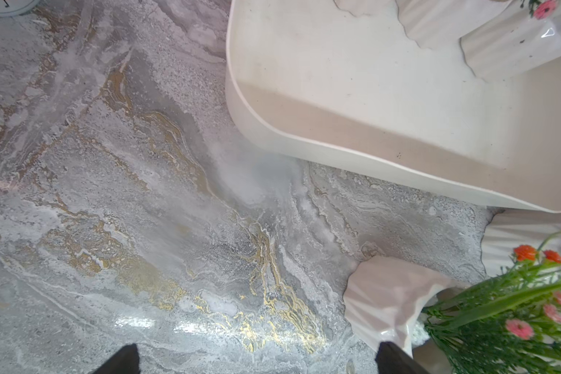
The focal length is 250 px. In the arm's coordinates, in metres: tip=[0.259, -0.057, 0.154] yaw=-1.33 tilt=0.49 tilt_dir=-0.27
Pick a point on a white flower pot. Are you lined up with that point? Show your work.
White flower pot: at (436, 22)
Going straight down, the gripper lands at: (221, 266)
Error right in the picture: about 0.208 m
Error up in the picture: about 0.221 m
Picture right, in the arm's axes = (cos(yaw), sin(yaw)) = (cos(-1.33), sin(-1.33)) = (0.238, -0.971)
Picture up, in the arm's axes = (-sin(yaw), cos(yaw)) = (0.971, 0.238)
Move = error right * picture right + error up * picture up = 0.208 * (0.238, -0.971) + 0.221 * (0.971, 0.238) = (0.264, -0.149) m
Goal = tip + move = (0.259, -0.057) + (0.264, -0.149) = (0.523, -0.206) m
Distance to move = sqrt(0.264^2 + (-0.149)^2) = 0.303 m
Lined up (within 0.02 m)? 0.303 >= 0.02, so no
